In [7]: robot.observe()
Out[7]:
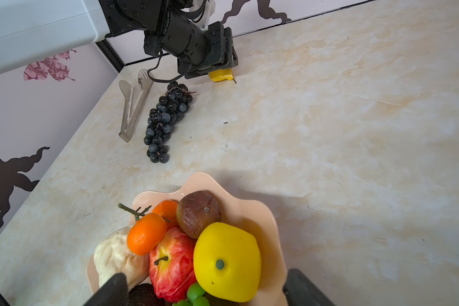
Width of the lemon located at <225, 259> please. 5.8 cm
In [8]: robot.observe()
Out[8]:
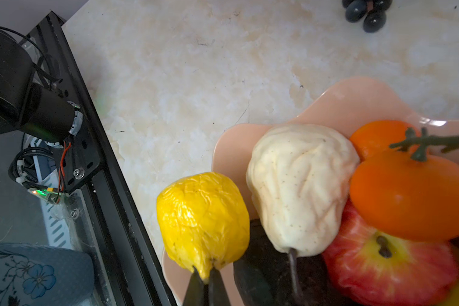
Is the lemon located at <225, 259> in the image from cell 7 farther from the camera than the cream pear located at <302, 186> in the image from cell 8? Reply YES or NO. YES
